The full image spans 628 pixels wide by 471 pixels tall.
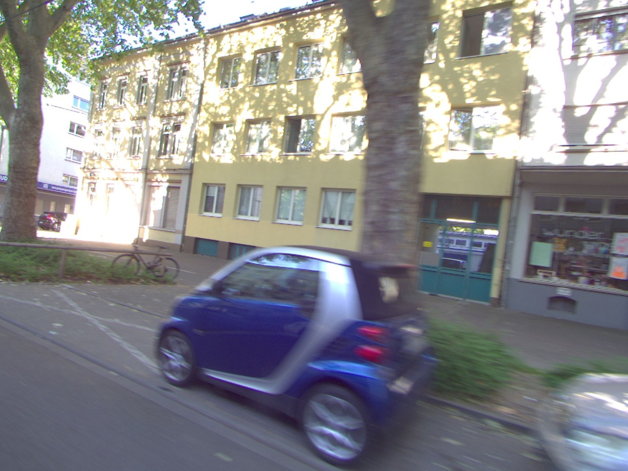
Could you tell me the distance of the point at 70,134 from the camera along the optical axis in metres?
40.9

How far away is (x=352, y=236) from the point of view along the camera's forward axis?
56.4 feet

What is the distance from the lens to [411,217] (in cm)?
526

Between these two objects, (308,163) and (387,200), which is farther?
(308,163)

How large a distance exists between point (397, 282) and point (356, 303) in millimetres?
492

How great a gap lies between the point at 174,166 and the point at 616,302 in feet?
72.2

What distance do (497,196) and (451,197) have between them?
179 cm

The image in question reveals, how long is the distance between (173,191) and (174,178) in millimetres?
804

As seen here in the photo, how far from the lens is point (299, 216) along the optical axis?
1904cm

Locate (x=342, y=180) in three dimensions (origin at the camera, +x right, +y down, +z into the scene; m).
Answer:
(1.27, -2.38, 17.70)

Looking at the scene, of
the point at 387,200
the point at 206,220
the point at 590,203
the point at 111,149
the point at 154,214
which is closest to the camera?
the point at 387,200

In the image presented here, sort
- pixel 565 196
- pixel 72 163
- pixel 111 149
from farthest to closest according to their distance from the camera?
pixel 72 163, pixel 111 149, pixel 565 196

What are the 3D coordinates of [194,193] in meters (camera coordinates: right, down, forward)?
(-6.96, -2.36, 22.28)

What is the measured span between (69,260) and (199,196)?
513 inches

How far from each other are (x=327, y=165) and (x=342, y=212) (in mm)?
2226

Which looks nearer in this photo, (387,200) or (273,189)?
(387,200)

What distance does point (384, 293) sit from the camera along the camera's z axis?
3003 millimetres

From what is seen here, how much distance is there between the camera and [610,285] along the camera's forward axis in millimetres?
15800

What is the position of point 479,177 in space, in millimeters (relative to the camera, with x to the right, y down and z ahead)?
(6202, -2089, 14885)

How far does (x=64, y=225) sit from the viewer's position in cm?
2835

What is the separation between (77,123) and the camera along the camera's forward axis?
136 feet

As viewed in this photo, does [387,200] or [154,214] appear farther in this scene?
[154,214]

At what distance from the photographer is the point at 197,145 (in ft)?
73.6
